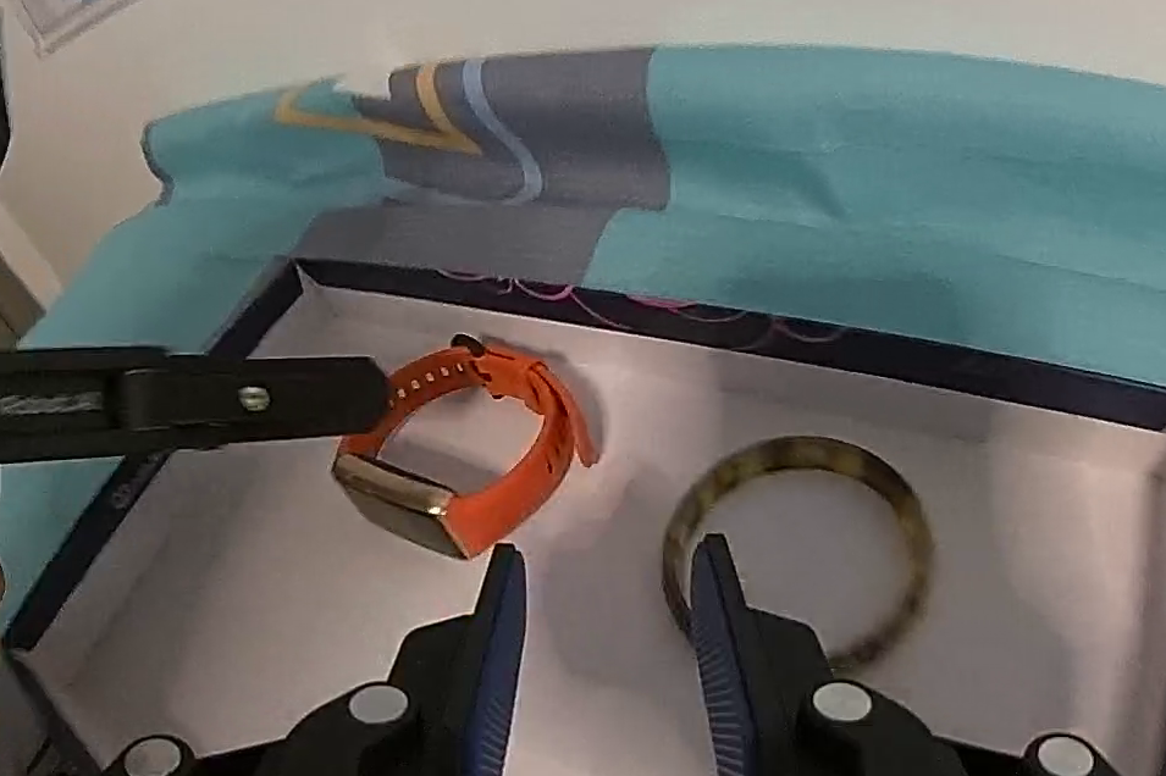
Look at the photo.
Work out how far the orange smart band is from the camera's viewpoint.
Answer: Approx. 176mm
